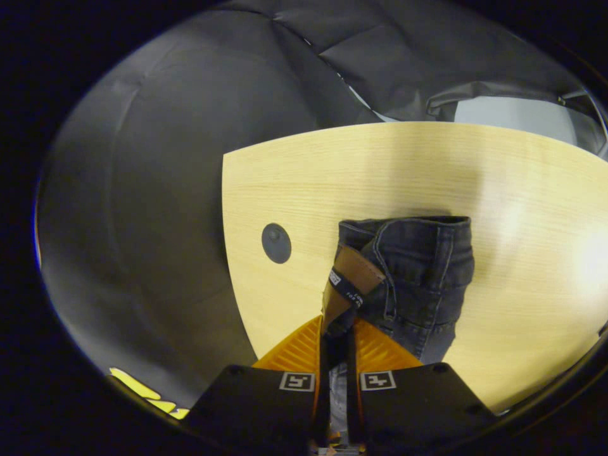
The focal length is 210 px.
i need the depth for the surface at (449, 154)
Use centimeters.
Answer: 10.7 cm
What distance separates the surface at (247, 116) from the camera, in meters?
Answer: 0.308 m
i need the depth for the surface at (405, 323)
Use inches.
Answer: 4.3 in
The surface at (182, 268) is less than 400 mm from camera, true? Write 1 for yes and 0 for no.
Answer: 1
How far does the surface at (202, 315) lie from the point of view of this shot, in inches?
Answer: 11.6 in
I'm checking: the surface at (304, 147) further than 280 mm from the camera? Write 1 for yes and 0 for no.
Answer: 0
